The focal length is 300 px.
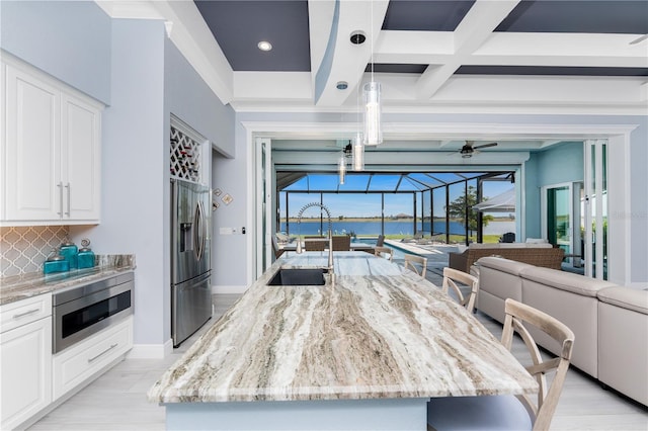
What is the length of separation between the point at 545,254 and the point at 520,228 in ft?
13.6

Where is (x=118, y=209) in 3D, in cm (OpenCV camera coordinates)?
(-175, -5, 259)

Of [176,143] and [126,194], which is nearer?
[126,194]

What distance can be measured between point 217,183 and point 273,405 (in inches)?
175

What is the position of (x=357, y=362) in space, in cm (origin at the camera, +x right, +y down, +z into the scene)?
(9, 41, 85)

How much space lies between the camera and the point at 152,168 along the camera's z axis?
8.48ft

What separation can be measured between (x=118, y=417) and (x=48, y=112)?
2.06 metres

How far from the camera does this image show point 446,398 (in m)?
1.12

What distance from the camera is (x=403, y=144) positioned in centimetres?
702

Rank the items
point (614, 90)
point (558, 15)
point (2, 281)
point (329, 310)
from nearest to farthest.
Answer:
point (329, 310) → point (2, 281) → point (558, 15) → point (614, 90)

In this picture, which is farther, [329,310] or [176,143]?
[176,143]

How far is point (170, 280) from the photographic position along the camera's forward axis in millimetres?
2727

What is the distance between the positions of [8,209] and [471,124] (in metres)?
5.29

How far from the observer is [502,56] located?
3.38m

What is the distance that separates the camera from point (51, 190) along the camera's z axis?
2.12 m

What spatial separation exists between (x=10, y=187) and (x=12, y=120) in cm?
41

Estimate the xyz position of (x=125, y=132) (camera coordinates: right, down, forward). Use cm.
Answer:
(-170, -72, 259)

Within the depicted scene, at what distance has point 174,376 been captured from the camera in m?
0.77

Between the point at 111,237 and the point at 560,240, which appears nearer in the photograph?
the point at 111,237

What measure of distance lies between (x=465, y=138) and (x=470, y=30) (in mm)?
2304

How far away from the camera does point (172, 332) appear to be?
2.77 metres

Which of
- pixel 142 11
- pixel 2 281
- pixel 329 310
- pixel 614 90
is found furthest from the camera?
pixel 614 90

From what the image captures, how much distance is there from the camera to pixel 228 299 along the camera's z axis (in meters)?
4.39
